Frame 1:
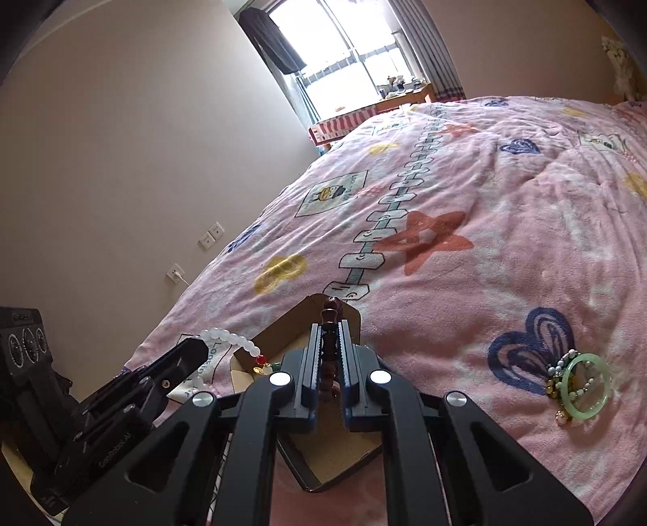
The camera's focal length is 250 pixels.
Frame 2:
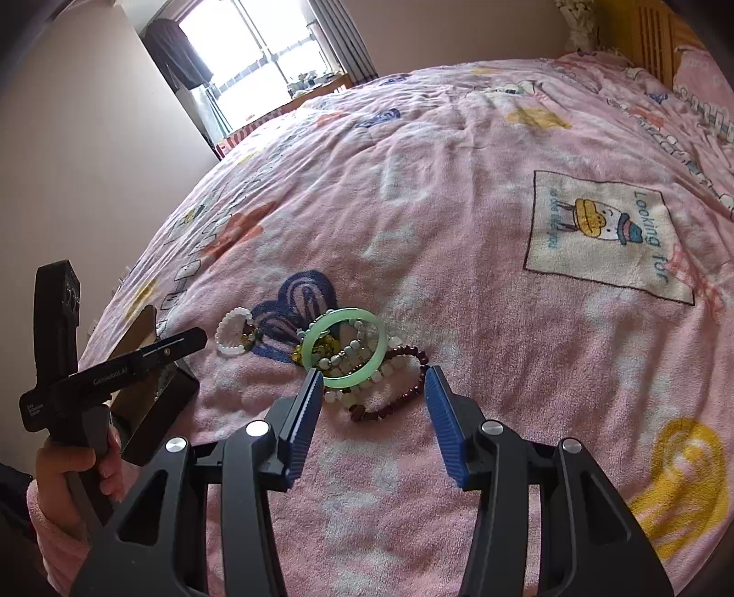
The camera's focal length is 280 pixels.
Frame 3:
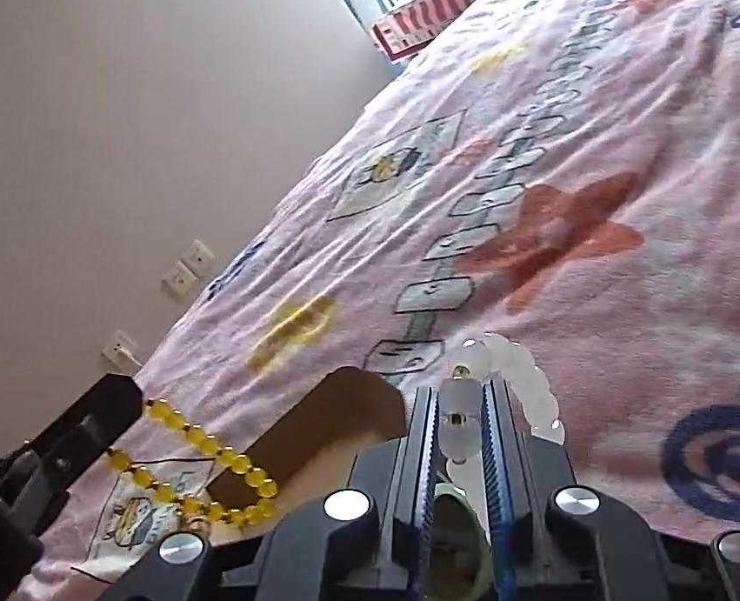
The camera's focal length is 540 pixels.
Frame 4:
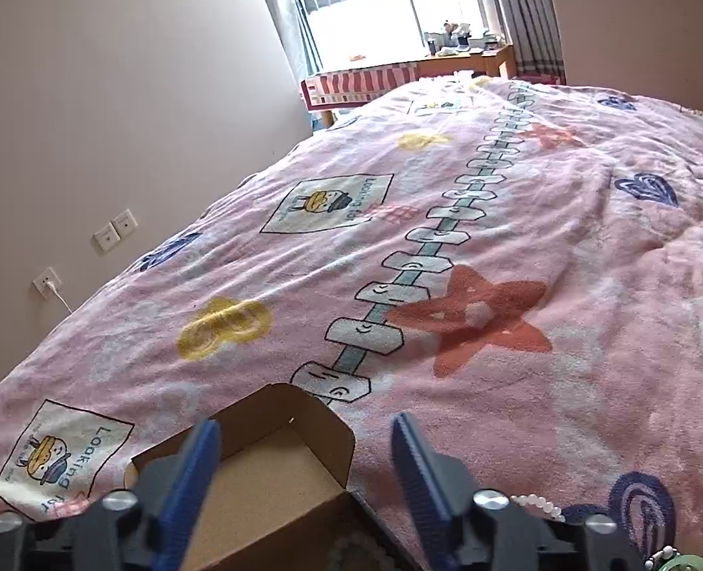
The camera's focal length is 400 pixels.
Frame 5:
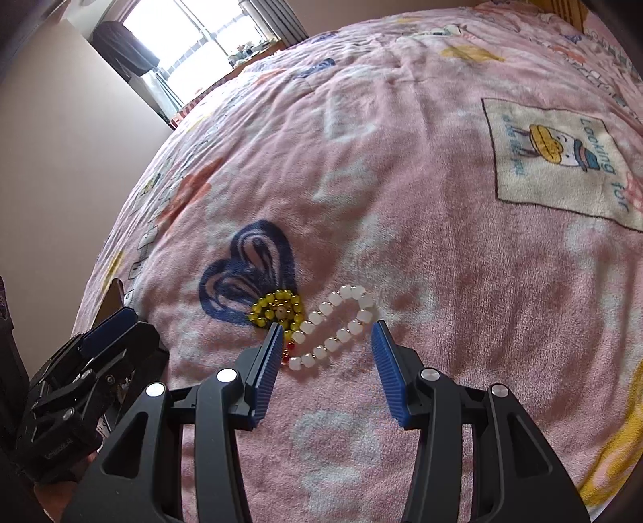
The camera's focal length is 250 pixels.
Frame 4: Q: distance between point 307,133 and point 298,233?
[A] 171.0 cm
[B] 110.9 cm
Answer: A
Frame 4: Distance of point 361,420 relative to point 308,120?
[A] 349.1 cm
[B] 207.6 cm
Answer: B
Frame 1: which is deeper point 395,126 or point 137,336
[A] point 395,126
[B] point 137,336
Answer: B
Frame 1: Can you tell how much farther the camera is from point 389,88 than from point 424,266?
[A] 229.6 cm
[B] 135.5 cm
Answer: B
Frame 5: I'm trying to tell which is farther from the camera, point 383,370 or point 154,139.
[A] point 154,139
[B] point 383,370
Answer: A
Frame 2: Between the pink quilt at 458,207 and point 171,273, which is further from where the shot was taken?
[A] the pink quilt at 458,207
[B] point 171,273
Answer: B
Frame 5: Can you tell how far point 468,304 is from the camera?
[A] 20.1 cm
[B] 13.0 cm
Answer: B
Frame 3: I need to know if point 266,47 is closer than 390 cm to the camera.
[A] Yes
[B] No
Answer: A
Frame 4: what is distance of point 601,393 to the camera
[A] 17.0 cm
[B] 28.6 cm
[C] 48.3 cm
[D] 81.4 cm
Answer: B
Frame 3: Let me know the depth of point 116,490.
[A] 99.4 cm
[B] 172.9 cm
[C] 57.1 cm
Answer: C
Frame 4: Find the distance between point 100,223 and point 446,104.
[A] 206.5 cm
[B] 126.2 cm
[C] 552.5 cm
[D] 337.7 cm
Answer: B
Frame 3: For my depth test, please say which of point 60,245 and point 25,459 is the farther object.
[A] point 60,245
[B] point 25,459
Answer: A
